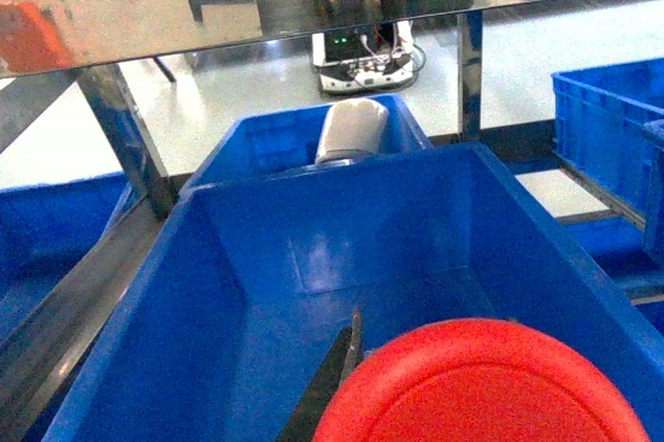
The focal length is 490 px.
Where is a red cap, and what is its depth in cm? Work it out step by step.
Location: (486, 424)
Opposite edges: (322, 416), (636, 416)
Apparent size = 636 - 322 = 314 px
True size ~ 4.0 cm
Distance = focal length * true size / apparent size = 490 * 4.0 / 314 = 6.2 cm
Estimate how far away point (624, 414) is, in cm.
6.2
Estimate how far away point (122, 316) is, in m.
0.364
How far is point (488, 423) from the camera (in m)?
0.061
